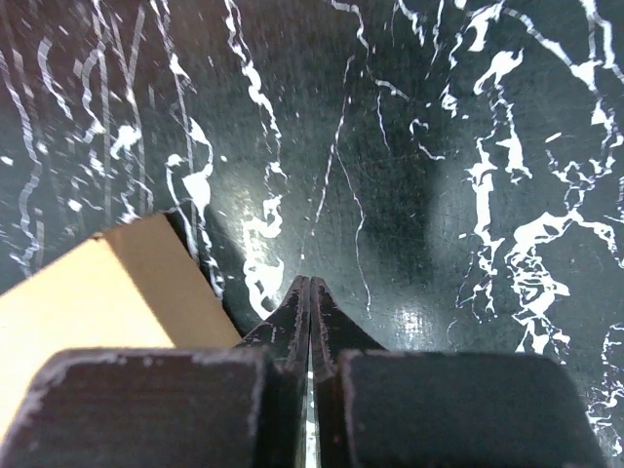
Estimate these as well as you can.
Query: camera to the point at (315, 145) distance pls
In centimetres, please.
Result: 19.0 centimetres
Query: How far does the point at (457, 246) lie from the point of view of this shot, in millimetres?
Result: 190 millimetres
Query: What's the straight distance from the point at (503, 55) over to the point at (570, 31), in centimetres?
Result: 2.7 centimetres
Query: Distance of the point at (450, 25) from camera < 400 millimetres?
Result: yes
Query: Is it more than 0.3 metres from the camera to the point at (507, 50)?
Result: no
